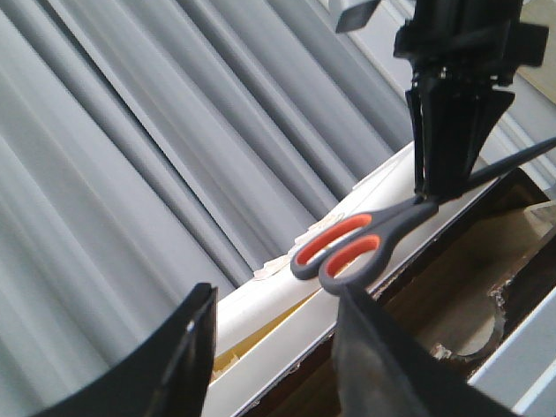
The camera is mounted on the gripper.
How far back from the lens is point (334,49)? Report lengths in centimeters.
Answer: 115.3 cm
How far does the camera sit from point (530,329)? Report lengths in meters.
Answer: 0.218 m
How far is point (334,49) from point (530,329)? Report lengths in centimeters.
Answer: 105.4 cm
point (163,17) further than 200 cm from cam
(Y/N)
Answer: N
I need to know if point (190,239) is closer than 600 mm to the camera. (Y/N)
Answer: N
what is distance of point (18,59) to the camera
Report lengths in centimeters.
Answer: 89.2 cm
